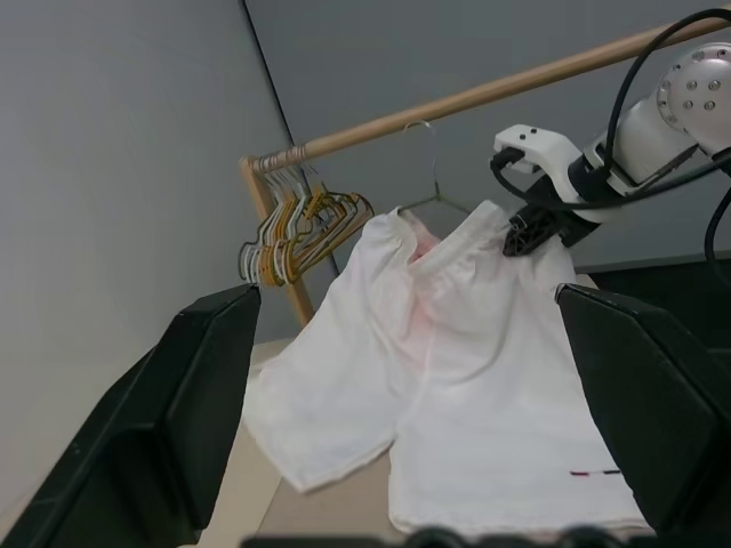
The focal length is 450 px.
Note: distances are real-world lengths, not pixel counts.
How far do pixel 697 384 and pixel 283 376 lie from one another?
505 mm

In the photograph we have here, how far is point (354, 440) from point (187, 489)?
40.8cm

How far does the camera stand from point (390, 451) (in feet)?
1.432

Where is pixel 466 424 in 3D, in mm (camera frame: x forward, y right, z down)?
(421, 95, 136)

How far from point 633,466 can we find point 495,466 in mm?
324

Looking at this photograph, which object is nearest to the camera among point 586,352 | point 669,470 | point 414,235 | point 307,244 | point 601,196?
point 669,470

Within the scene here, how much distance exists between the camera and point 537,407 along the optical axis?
1.351ft

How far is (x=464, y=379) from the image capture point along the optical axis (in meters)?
0.456

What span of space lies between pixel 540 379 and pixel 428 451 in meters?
0.127

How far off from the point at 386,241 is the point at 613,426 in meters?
0.421

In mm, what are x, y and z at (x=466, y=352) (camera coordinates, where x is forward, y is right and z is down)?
(464, 104, 75)

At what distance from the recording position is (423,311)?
0.486 m

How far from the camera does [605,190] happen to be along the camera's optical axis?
35.5cm

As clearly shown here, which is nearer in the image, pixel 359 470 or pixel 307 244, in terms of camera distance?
pixel 359 470

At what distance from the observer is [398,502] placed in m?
0.373

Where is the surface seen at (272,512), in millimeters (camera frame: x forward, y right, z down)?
(419, -87, 218)

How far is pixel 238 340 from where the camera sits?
8.6cm

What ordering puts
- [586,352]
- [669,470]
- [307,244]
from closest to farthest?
[669,470]
[586,352]
[307,244]

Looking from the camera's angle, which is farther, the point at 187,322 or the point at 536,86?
the point at 536,86

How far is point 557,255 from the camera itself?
1.379ft

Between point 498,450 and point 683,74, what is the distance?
31.2cm

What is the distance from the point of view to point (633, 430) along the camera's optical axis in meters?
0.077
